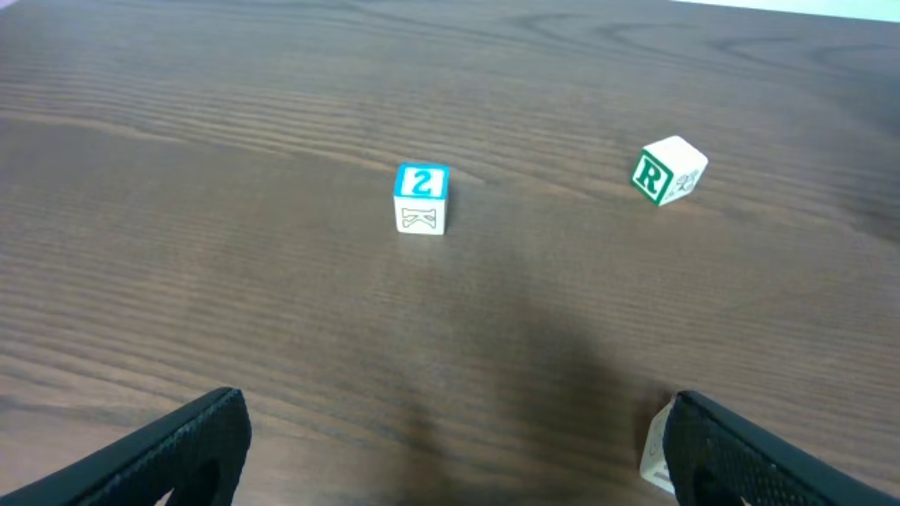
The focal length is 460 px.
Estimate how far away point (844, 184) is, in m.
0.321
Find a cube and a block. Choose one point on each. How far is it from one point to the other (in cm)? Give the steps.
Cube: pixel (654, 468), depth: about 18.9 cm
Block: pixel (670, 167), depth: about 28.1 cm
Offset in the image plane: about 15.1 cm
Depth offset = 28.1 - 18.9 = 9.2 cm
Distance = sqrt(offset in the image plane^2 + depth offset^2) = sqrt(15.1^2 + 9.2^2) = 17.7 cm
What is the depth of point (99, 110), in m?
0.349
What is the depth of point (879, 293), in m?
0.263
